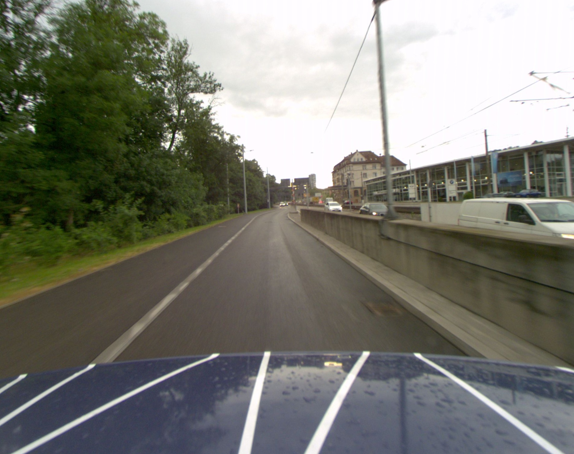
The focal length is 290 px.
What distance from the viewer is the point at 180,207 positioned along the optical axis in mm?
23434

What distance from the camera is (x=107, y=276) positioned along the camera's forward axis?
688 cm

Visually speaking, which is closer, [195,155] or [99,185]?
[99,185]

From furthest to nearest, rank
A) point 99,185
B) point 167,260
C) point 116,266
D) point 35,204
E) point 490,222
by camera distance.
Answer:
point 99,185
point 35,204
point 490,222
point 167,260
point 116,266

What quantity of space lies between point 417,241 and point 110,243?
38.3ft

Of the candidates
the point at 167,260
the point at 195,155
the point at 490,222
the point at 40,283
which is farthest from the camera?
the point at 195,155

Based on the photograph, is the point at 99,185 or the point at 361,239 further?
the point at 99,185

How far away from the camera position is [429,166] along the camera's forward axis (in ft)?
238

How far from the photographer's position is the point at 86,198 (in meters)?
16.0

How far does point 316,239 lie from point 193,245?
503 cm

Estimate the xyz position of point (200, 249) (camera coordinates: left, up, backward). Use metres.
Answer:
(3.23, -0.81, -10.66)

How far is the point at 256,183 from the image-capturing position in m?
64.9

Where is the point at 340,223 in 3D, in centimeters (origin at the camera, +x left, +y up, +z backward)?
(-173, 14, -986)

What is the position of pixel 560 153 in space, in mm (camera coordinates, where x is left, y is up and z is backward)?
(-54050, 14854, -61018)

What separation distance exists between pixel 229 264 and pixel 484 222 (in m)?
9.42

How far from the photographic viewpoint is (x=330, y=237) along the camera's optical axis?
38.9 feet

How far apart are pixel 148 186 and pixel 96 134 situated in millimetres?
4564

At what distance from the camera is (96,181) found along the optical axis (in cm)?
1457

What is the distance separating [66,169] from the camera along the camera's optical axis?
12.7 m

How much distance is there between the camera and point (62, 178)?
1192 centimetres

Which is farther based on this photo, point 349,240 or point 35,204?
point 35,204

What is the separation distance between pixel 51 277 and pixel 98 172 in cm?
880

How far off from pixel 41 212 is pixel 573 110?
25813mm
